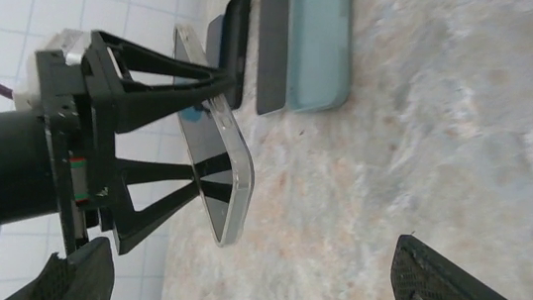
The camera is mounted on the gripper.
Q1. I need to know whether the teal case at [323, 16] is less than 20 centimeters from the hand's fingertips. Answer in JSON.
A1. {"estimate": false}

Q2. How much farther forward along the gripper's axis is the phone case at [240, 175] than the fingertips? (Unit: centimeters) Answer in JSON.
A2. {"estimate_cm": 8.6}

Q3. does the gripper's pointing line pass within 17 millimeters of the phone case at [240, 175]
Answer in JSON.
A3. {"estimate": false}

